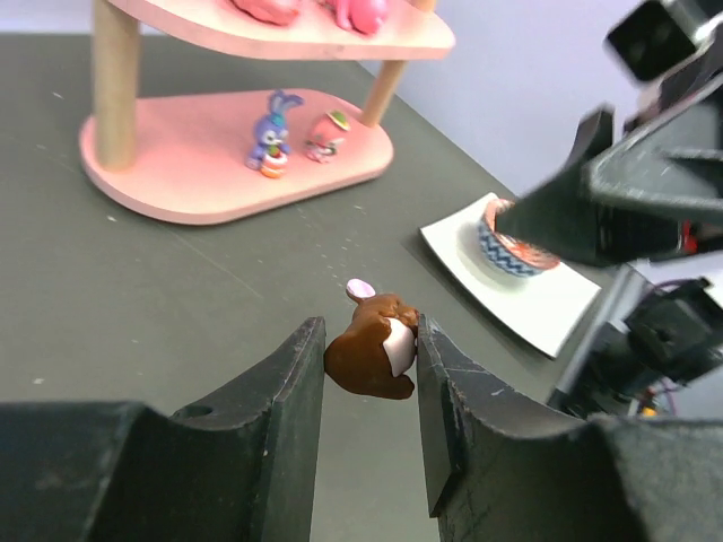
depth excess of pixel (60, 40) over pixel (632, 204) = 0.36 m.
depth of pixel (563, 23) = 0.68 m.
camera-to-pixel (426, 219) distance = 0.60 m.
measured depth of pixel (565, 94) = 0.71 m.
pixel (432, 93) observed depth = 0.84 m.
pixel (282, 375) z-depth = 0.09 m.
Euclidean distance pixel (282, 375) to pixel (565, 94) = 0.77 m.
